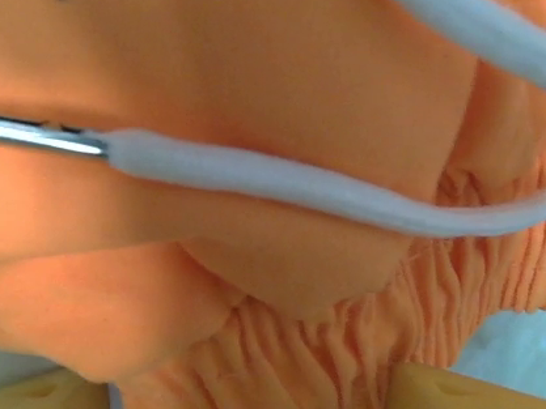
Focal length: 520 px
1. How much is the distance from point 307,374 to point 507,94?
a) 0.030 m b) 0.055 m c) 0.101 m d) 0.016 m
b
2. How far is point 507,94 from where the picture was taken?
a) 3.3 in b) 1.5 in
a
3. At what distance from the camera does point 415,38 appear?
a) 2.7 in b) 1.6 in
a
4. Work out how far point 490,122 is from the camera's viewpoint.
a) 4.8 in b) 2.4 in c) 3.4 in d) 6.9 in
c
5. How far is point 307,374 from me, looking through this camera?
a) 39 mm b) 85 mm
b
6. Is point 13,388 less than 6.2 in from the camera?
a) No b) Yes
b
